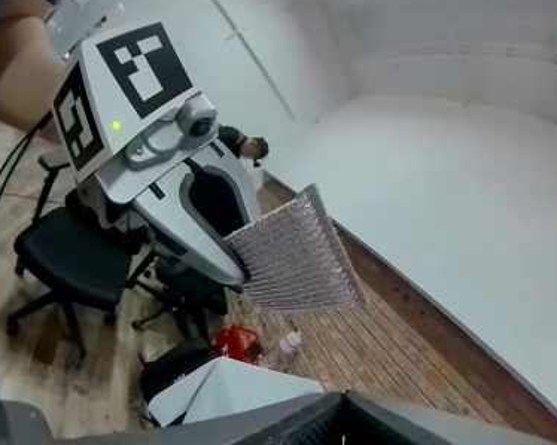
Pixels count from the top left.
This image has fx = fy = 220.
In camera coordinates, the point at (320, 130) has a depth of 256.9 cm.
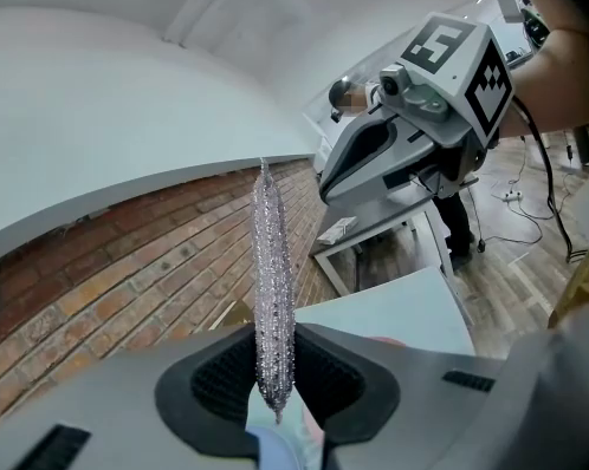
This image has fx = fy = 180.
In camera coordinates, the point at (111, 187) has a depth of 28.4 cm.
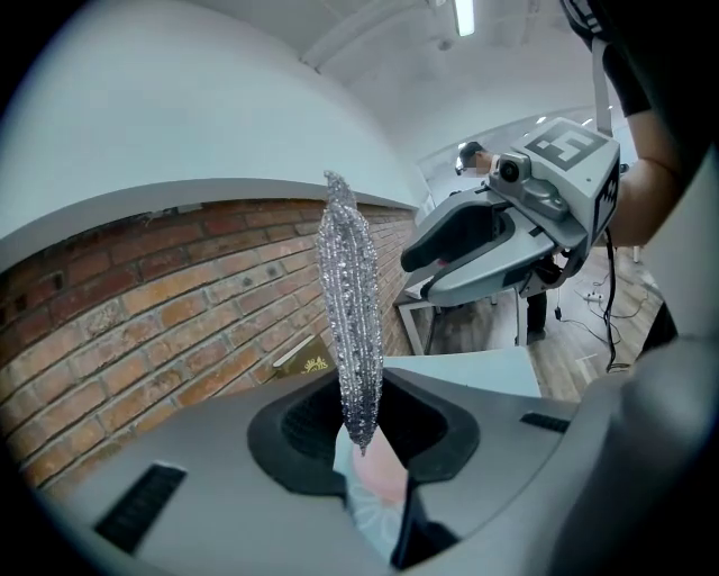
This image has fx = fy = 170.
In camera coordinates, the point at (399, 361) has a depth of 54.8 cm.
